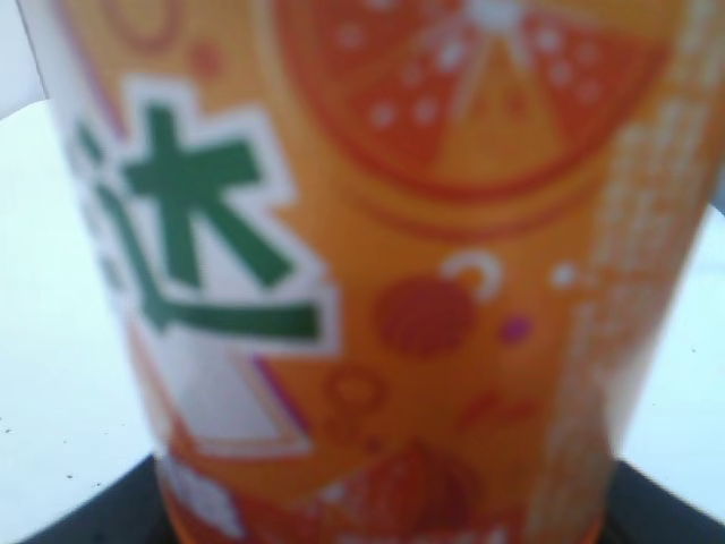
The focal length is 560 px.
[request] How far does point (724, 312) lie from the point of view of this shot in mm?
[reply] 268mm
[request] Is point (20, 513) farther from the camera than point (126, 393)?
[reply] no
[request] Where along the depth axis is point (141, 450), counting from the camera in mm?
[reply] 215mm
